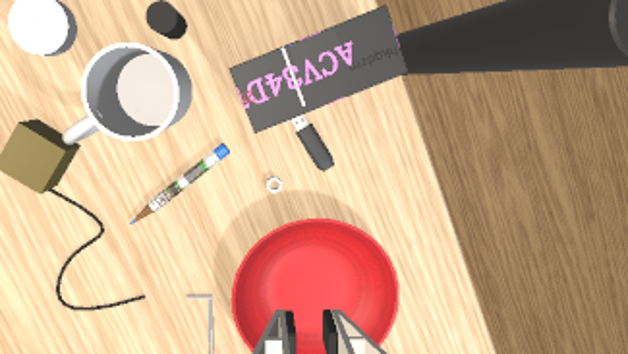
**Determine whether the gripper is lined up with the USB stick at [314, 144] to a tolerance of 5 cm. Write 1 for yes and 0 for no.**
1

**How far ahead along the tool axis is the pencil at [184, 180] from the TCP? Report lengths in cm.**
33.4 cm

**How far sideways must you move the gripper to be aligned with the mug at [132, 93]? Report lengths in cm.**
left: 12.3 cm

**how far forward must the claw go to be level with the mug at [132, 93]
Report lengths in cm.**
33.9 cm

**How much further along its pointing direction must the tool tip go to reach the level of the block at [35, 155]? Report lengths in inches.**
11.8 in

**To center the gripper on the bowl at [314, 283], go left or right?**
right

